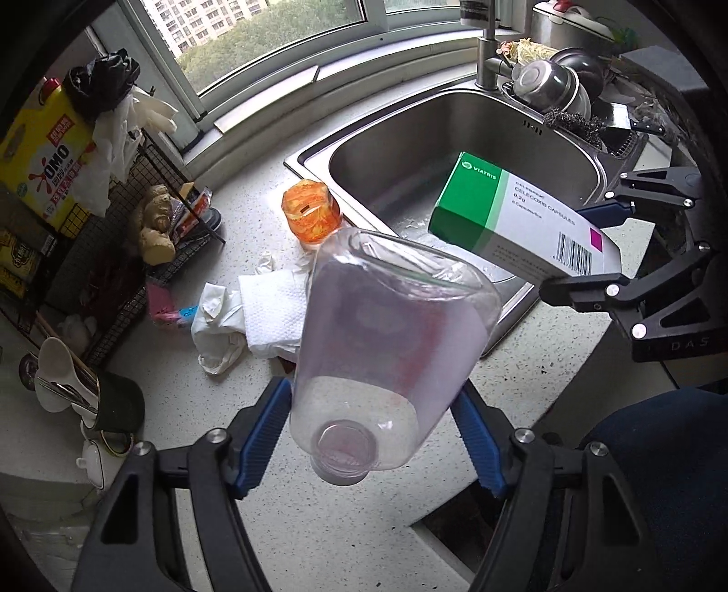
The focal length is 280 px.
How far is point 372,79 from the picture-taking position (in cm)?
42.0

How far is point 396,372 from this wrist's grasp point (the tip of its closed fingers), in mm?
45

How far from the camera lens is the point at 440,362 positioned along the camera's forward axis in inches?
3.41

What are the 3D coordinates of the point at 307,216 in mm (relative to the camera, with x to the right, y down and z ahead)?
(-63, -92, 278)

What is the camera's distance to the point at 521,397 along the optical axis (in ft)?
0.735

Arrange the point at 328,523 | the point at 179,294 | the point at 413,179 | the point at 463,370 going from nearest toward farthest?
the point at 463,370 → the point at 328,523 → the point at 179,294 → the point at 413,179

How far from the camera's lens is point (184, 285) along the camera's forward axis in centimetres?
34.4

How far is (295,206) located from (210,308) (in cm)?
14.0

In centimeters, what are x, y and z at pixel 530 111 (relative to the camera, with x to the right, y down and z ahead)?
(31.7, -37.6, 37.5)

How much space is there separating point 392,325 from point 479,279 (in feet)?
0.106

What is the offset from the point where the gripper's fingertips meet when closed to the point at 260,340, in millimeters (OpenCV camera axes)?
(-99, -1, 113)

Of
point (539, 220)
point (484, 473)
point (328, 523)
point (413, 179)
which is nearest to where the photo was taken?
point (484, 473)

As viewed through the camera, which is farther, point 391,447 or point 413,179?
point 413,179

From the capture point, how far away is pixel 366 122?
1.355ft

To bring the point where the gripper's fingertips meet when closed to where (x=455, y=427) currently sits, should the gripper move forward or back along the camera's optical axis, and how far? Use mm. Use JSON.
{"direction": "forward", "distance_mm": 97}

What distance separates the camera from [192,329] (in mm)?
262

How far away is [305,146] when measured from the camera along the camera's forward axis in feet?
1.315

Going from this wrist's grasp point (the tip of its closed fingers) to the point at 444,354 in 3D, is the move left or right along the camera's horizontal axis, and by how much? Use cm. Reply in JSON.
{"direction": "right", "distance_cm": 2.4}

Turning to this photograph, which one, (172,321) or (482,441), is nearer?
(482,441)

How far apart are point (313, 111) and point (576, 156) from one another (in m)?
0.487

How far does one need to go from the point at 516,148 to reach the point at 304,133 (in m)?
0.429

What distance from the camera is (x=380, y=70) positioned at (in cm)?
41.8

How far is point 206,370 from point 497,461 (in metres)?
0.306

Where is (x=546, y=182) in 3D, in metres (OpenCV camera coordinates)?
(0.370, -0.254, 0.450)

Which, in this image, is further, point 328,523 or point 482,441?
point 328,523

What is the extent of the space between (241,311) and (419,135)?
47.3 centimetres

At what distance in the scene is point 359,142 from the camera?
422mm
